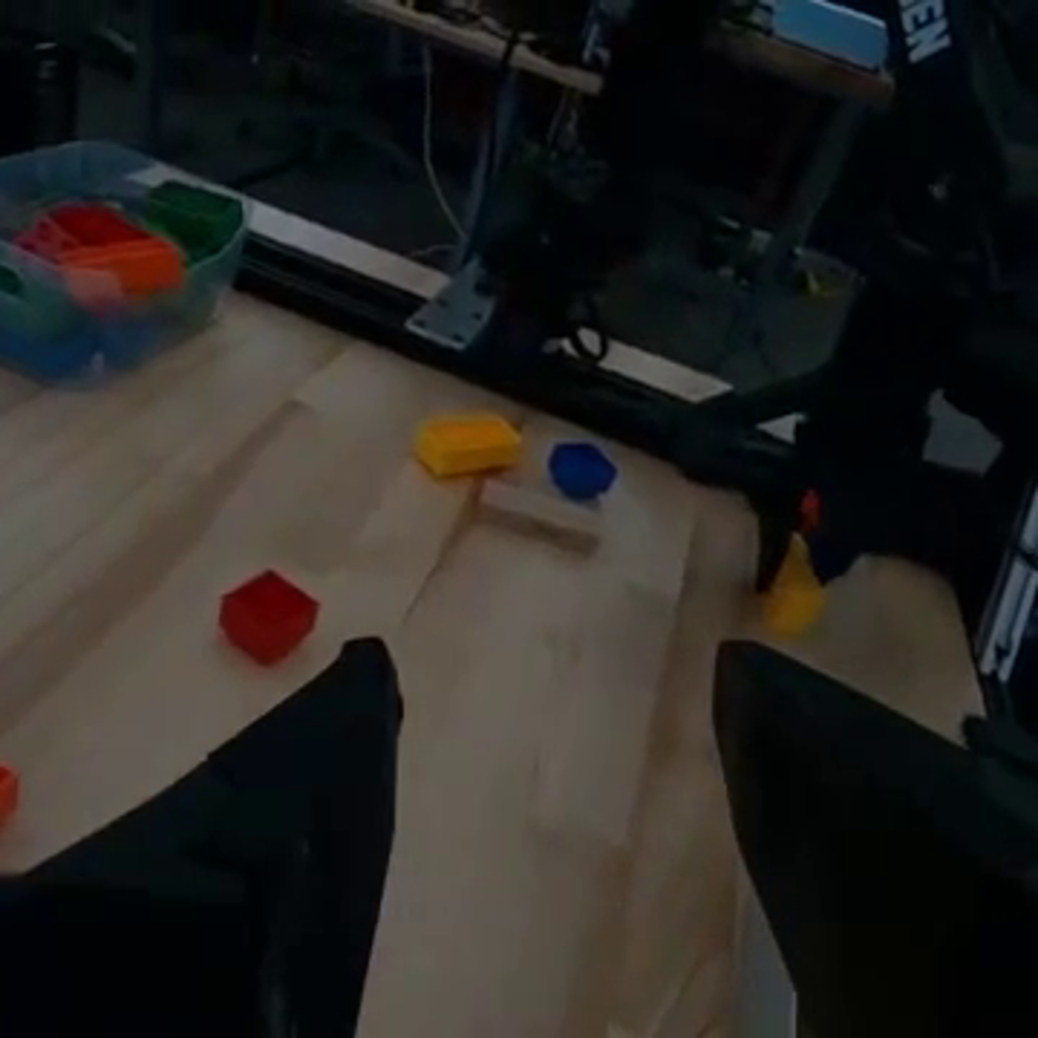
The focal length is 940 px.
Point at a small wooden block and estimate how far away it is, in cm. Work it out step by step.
Location: (520, 508)
Endpoints: (483, 495), (598, 534)
Apparent size = √((598 - 483)² + (534 - 495)²) = 121 px
Physical size ≈ 7.4 cm
Distance from the camera = focal length × physical size / apparent size = 940 × 7.4 / 121 = 57.5 cm
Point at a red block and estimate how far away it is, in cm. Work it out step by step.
Location: (272, 609)
Endpoints: (236, 645), (295, 586)
Apparent size = √((295 - 236)² + (645 - 586)²) = 83 px
Physical size ≈ 3.7 cm
Distance from the camera = focal length × physical size / apparent size = 940 × 3.7 / 83 = 41.9 cm
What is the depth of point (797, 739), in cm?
8.3
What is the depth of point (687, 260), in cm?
355.9
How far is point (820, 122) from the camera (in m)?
3.11
